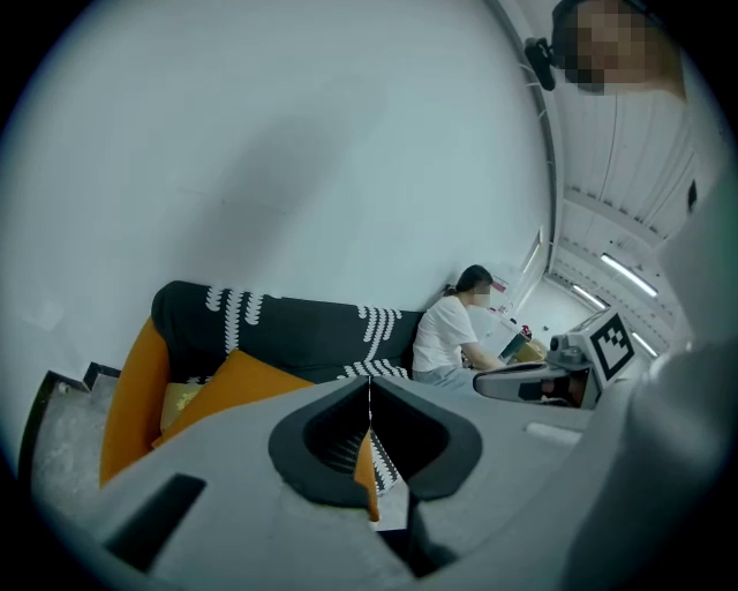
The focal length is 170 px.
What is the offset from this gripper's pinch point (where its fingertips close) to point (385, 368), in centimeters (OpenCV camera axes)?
(8.7, 38.9, 85.2)

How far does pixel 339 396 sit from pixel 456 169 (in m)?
1.048

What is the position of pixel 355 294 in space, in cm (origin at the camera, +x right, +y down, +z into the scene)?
(-6.3, 1.0, 79.9)

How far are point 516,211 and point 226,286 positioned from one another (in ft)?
7.136

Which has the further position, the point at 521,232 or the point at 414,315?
the point at 521,232

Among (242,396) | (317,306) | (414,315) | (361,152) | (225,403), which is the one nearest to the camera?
(225,403)

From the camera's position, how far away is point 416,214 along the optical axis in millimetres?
747

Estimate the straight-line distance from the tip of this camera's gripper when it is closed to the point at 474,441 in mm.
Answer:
74

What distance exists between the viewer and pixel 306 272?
2.048 feet

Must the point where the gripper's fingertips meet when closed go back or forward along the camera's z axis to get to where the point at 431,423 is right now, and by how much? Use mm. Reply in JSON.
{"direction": "back", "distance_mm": 57}

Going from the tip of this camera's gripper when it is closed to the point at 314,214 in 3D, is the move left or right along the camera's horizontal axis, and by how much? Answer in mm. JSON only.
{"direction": "left", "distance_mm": 191}

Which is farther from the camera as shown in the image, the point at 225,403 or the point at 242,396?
the point at 242,396

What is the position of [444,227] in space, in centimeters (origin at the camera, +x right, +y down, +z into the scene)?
(41.3, -35.8, 88.4)

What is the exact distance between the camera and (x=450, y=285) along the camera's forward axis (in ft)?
3.965

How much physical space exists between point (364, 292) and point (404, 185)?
1.653 ft

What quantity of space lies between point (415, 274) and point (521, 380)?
84.3cm

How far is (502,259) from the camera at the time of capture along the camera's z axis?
5.075 feet

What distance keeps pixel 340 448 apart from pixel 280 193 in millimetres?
594

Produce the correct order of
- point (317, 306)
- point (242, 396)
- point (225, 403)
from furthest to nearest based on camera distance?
point (317, 306) → point (242, 396) → point (225, 403)

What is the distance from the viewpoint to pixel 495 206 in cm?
105.5

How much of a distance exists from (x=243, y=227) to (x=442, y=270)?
3.461 ft

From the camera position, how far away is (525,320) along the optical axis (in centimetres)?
439.9

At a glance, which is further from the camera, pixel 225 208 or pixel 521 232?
pixel 521 232

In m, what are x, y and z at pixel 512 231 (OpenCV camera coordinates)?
(1.431, -0.615, 1.401)

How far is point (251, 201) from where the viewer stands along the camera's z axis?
419 mm

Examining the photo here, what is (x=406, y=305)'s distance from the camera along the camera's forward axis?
1044mm

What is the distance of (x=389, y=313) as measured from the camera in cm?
95.2
